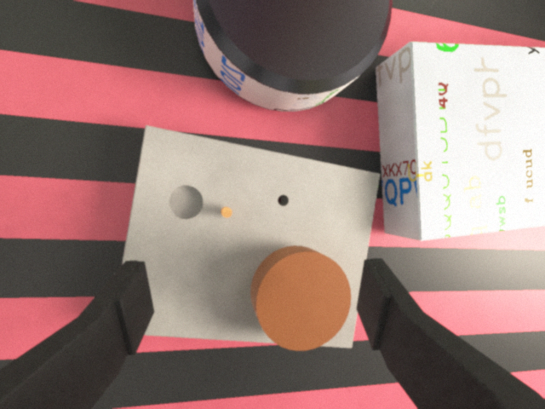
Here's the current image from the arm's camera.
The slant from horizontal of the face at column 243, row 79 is 90 degrees.
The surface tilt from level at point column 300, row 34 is 0 degrees.
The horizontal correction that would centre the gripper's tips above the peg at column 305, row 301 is 1 inch.
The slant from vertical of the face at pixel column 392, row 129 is 0 degrees.
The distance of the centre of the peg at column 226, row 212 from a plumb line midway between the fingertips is 1 inch.
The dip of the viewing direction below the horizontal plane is 77 degrees.
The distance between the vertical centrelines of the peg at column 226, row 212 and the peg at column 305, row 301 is 2 inches.
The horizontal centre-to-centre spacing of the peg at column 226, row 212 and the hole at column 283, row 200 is 1 inch.
